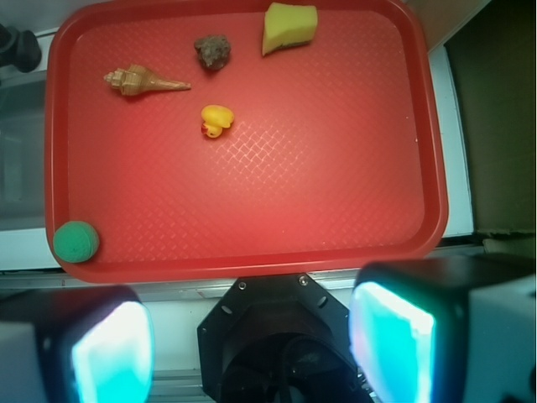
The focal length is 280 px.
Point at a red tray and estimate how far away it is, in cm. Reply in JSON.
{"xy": [419, 168], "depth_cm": 29.2}
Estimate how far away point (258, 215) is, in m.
0.28
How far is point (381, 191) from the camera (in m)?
0.29
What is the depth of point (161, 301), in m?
0.28
